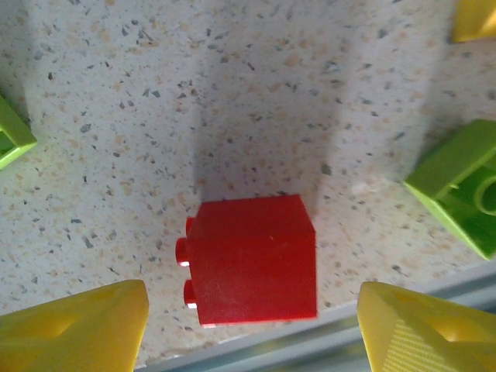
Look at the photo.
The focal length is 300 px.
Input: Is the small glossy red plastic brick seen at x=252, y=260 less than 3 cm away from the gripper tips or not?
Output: yes
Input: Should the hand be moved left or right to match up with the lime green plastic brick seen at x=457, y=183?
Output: Looks like right.
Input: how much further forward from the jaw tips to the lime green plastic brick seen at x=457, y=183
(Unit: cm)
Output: Approximately 1.4 cm.
